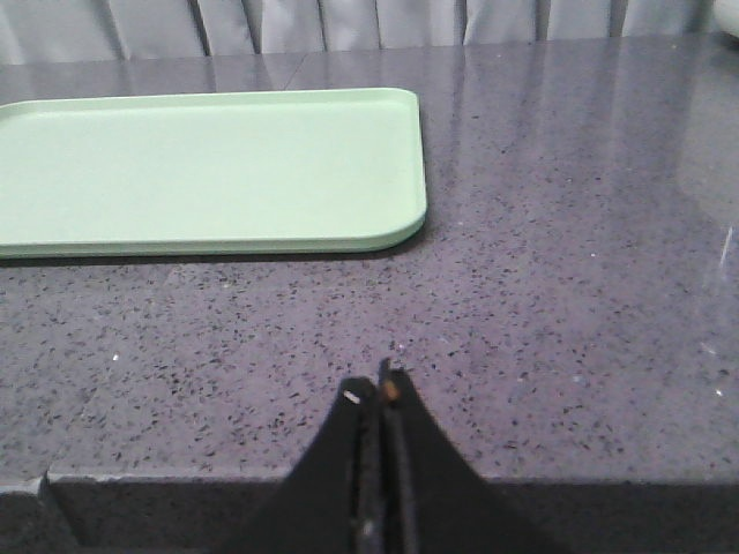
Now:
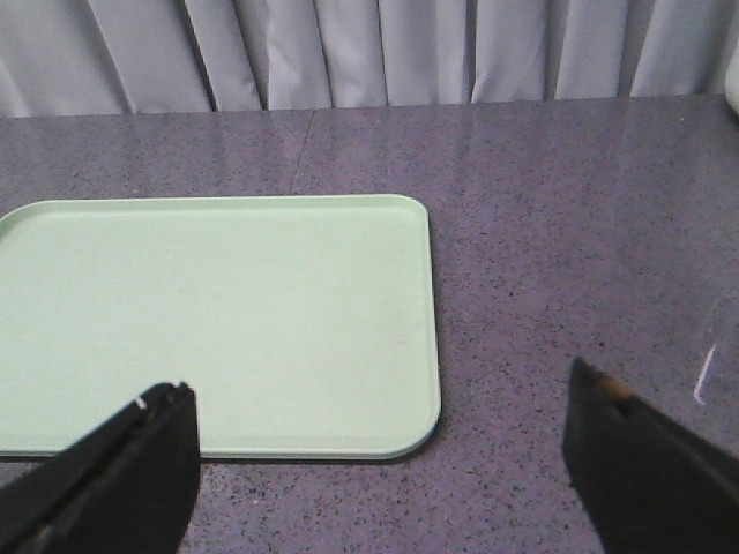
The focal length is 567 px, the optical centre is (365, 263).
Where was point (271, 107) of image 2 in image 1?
[264, 51]
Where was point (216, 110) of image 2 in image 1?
[209, 55]
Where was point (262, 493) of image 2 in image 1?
[234, 281]
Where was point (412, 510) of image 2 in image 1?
[394, 288]
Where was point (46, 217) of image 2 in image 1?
[30, 116]
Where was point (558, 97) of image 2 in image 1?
[550, 38]
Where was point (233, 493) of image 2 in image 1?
[202, 282]
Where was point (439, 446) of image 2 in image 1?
[425, 246]
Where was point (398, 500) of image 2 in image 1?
[380, 281]
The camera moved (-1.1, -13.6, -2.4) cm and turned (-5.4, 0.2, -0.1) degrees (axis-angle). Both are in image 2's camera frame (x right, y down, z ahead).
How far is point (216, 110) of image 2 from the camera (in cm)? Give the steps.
Match in image 1: (209, 55)
Lens distortion: small
Corrected for the turn = (209, 55) rotated by (5.4, -0.2, 0.1) degrees = (201, -9)
Parallax in y = -9 - 110 = -119 px
Pixels from centre = -9 - 263 = -272 px
Depth = (focal length * move down - pixels from centre * move ahead) / parallax = (567 * (-13.6) - (-272) * (-2.4)) / (-119) = (-7711.2 - 652.8) / (-119) = -8364 / (-119) = 70.3 cm
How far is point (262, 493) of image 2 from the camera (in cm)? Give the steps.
Match in image 1: (234, 281)
Lens distortion: small
Corrected for the turn = (234, 281) rotated by (5.4, -0.2, 0.1) degrees = (232, 227)
Parallax in y = 227 - 493 = -266 px
Pixels from centre = 227 - 263 = -36 px
Depth = (focal length * move down - pixels from centre * move ahead) / parallax = (567 * (-13.6) - (-36) * (-2.4)) / (-266) = (-7711.2 - 86.4) / (-266) = -7797.6 / (-266) = 29.3 cm
